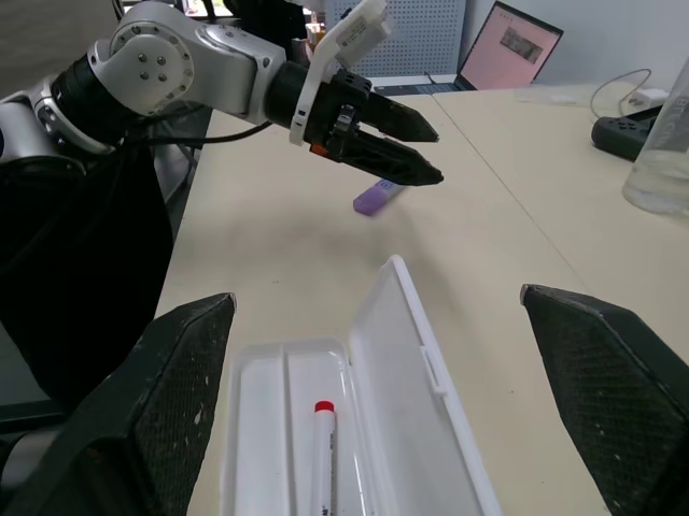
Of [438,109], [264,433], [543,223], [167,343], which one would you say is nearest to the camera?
[167,343]

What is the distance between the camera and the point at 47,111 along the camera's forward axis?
30.1cm

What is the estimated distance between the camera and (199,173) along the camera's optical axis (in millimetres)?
532

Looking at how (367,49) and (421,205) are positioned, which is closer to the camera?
(367,49)

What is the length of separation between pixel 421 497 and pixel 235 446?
119mm

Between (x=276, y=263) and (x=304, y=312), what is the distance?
7.1 centimetres

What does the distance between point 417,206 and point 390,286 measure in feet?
0.765

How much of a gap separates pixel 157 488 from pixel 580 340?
75mm

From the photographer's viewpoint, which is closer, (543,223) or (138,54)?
(138,54)

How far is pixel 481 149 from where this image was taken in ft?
1.904

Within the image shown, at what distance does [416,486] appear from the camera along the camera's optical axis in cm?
21.5

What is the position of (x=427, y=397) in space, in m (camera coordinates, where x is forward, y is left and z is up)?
(0.206, -0.042, -0.067)

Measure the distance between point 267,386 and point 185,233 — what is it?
0.709 ft

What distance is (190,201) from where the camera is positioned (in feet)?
1.603

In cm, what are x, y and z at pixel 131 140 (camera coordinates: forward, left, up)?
(34.6, 17.2, 9.8)

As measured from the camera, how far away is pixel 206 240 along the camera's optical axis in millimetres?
433

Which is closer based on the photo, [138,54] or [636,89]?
[138,54]

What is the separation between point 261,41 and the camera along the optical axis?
0.311 m

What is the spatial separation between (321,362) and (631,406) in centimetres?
26.0

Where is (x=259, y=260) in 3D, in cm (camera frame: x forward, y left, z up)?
(40.7, 7.7, -0.1)

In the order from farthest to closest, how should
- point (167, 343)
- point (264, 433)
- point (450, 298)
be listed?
point (450, 298)
point (264, 433)
point (167, 343)

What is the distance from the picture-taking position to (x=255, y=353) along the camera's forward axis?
319mm

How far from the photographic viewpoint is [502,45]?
39.44 inches
